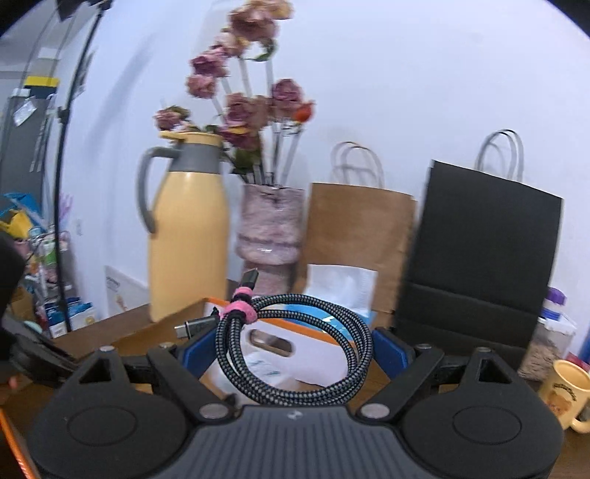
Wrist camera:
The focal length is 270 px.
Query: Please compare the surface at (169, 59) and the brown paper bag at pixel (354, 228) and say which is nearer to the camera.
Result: the brown paper bag at pixel (354, 228)
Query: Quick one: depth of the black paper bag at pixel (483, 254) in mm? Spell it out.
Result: three hundred sixty millimetres
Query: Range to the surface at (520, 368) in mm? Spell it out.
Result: three hundred forty-two millimetres
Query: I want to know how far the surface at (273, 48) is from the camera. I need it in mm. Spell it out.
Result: three hundred millimetres
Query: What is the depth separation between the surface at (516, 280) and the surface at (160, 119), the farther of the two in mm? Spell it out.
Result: one hundred sixty-nine millimetres
